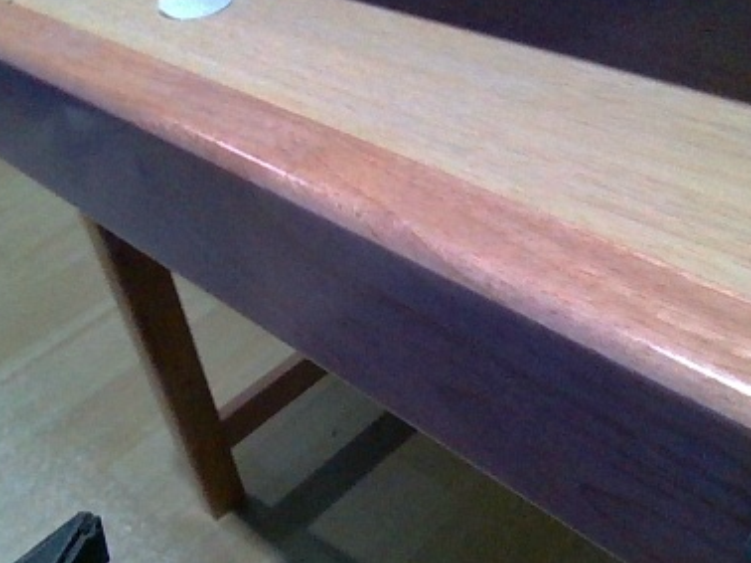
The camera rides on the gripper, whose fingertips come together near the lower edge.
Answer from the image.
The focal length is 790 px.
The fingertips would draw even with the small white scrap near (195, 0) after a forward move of 21.3 centimeters.
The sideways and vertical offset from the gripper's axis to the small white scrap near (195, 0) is 6.2 centimeters to the left and 4.3 centimeters up.
